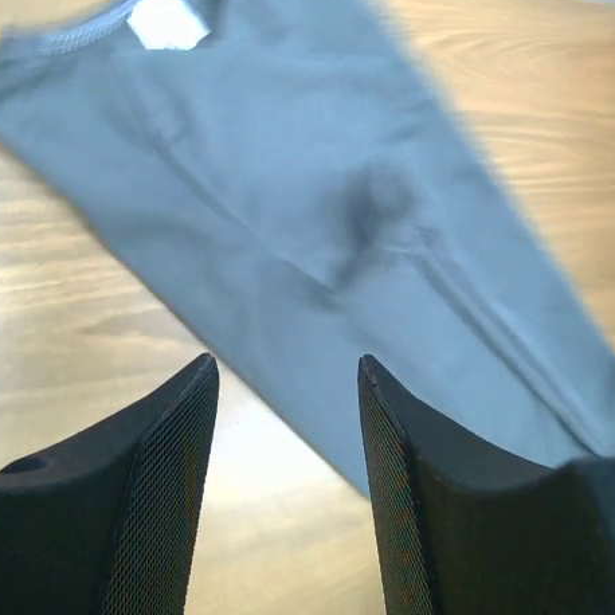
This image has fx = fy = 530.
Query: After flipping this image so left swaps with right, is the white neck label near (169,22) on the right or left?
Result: right
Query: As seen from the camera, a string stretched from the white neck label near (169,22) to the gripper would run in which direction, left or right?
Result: right
